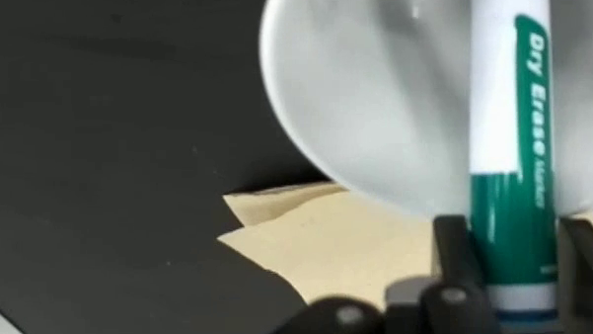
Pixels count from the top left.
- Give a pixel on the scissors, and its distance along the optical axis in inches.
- I can't find the scissors in this picture.
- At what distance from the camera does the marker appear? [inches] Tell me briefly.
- The marker sits about 5.9 inches away.
